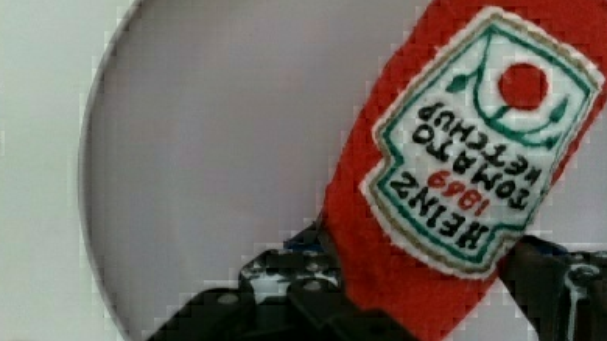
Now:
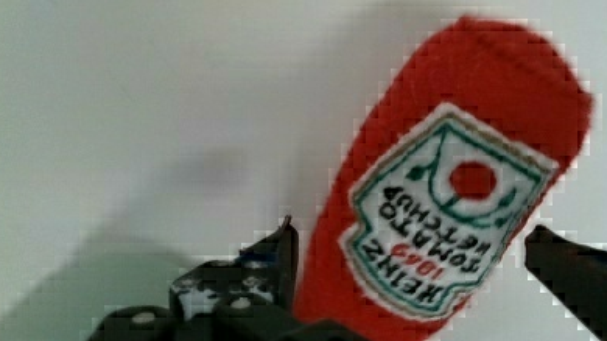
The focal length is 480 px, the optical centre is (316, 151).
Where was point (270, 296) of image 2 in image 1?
on the gripper
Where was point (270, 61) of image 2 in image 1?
out of view
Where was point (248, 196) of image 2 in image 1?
out of view
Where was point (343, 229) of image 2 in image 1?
moved
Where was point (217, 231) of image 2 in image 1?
out of view
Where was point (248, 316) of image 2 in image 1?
on the gripper
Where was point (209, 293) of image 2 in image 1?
on the gripper
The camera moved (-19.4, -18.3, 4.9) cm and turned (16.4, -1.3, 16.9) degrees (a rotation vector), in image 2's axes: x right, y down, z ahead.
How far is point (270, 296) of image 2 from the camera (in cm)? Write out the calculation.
Same point in image 1: it moves with the camera, so can't triangulate
Depth by eye ≈ 10.8 cm
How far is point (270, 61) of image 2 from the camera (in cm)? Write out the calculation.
Same point in image 1: out of view, so can't triangulate
Depth by eye ≈ 18.3 cm
